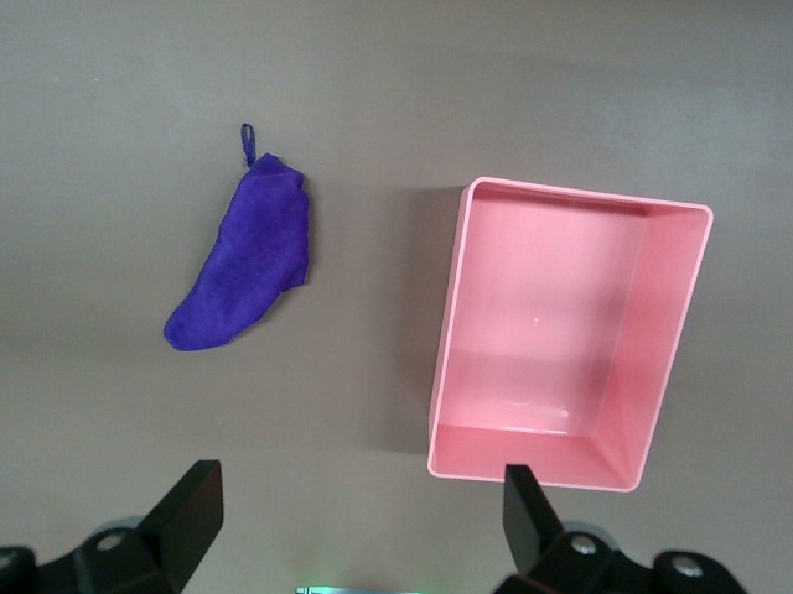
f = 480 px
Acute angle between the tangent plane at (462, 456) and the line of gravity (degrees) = 2°
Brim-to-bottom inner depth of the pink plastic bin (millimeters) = 99 millimetres
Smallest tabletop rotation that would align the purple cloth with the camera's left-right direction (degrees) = 56°
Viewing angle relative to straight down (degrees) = 15°
